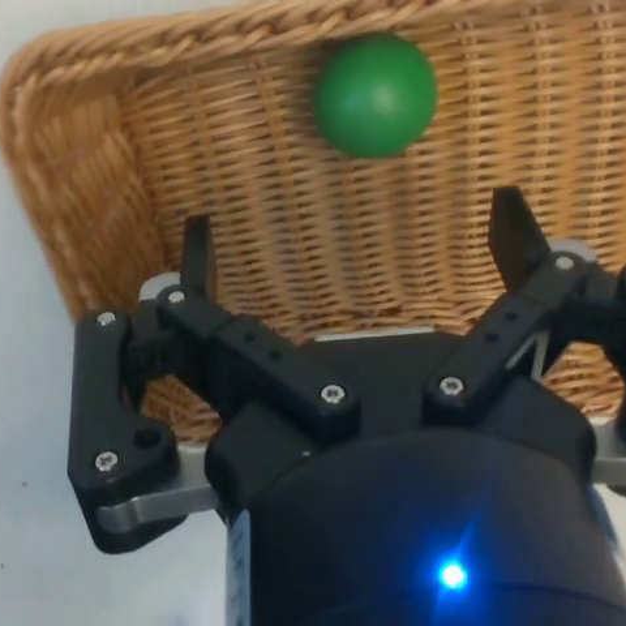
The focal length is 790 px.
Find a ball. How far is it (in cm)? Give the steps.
Location: (376, 94)
Endpoints: (347, 155), (402, 38)
Span in the image = √((402 − 347)² + (155 − 38)²) = 129 px
True span ≈ 4.3 cm
Distance from the camera = focal length × true span / span in the image = 790 × 4.3 / 129 = 26.3 cm
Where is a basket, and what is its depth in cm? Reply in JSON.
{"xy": [81, 196], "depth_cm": 30.2}
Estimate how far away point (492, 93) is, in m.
0.305
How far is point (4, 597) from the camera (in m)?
0.553
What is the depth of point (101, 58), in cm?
25.3
